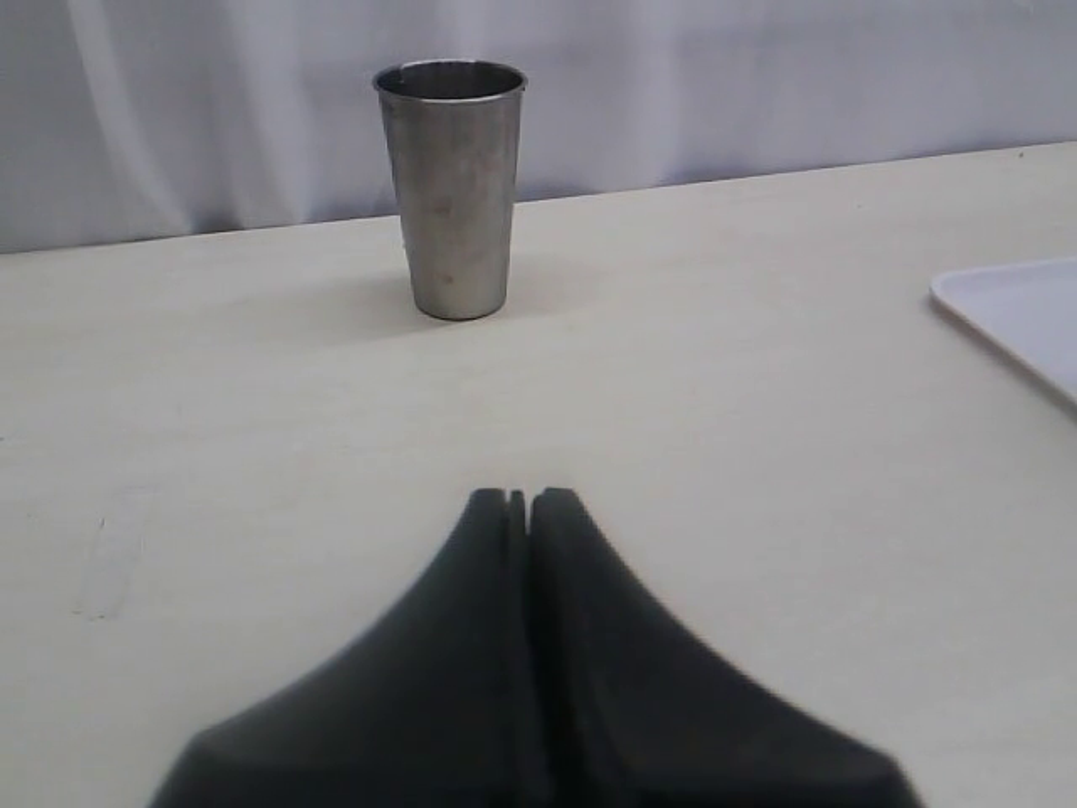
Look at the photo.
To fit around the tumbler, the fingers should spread 7.2 centimeters.
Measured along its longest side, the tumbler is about 16.0 centimeters.
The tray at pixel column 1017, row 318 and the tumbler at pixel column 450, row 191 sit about 36.0 centimeters from each other.
